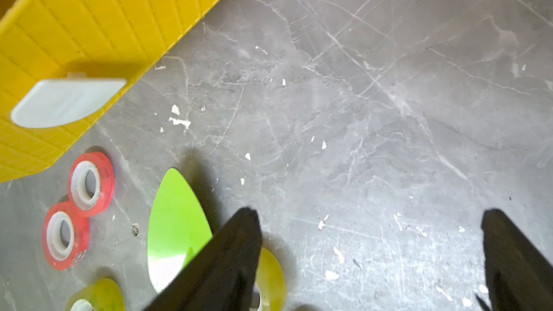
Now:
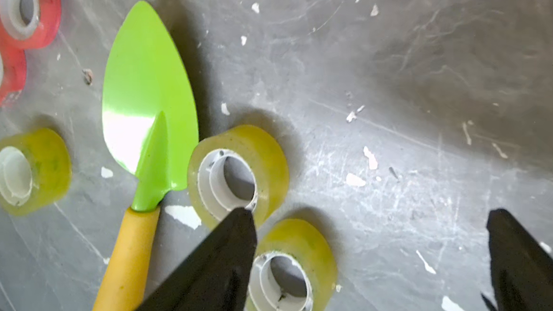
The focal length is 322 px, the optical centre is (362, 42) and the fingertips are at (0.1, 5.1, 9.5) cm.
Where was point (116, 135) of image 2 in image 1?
[158, 273]
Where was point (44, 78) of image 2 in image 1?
[103, 236]
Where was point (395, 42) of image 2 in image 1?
[340, 165]
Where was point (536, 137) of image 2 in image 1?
[442, 217]
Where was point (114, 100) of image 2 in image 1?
[156, 245]
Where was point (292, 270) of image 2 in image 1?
out of view
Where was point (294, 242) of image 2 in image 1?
out of view
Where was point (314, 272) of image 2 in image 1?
out of view
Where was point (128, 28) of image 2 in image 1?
[164, 188]
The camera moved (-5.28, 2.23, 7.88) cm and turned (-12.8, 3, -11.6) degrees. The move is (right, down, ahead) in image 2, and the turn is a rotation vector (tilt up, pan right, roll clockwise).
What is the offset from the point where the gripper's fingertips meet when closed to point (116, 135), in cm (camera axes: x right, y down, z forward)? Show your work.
In image 1: (158, 273)
Lens distortion: small
Corrected for the turn = (158, 273) rotated by (12.8, -3, 11.6) degrees = (125, 142)
Disparity in x = 125 - 116 = 9 px, too small to triangulate
Depth ≈ 19.4 cm
Right of the camera ≈ -14.9 cm
Down from the camera ≈ 5.3 cm
From the fingertips = (right, down, depth) - fingertips = (-14.9, 5.3, 19.4) - (0.1, 5.1, 9.5) = (-15.0, 0.2, 9.9) cm
Between the fingers? no
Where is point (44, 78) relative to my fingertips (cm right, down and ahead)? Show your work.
In image 1: (103, 236)
Lens distortion: small
Corrected for the turn = (103, 236) rotated by (12.8, -3, 11.6) degrees = (72, 102)
Disparity in x = 72 - 44 = 28 px
Pixels from centre = 72 - 362 = -290 px
Depth = (focal length × move right - pixels from centre × move ahead) / disparity = (322 × (-5.28) - (-290) × 7.88) / 28 = (-1700.16 - (-2285.2)) / 28 = 585.04 / 28 = 20.9 cm
Right of the camera ≈ -20.8 cm
Down from the camera ≈ 2.2 cm
From the fingertips = (right, down, depth) - fingertips = (-20.8, 2.2, 20.9) - (0.1, 5.1, 9.5) = (-20.9, -2.9, 11.4) cm
Between the fingers? no
